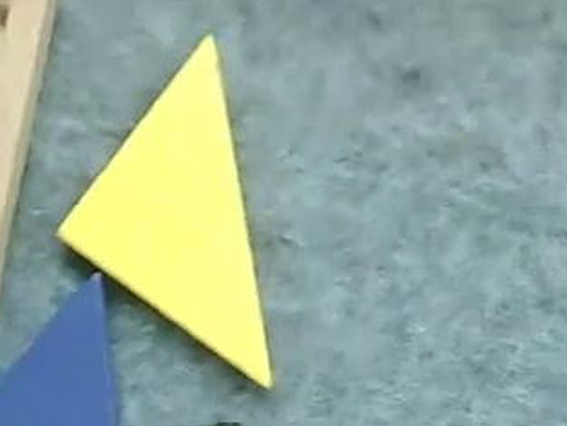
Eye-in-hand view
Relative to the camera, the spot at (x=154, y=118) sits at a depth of 0.220 meters.
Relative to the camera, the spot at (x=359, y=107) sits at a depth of 0.231 meters.
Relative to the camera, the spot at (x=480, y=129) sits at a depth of 0.231 meters.
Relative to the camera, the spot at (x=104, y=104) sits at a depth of 0.227 meters.
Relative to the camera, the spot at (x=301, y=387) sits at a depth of 0.218 meters.
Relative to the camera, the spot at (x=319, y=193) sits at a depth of 0.226 meters.
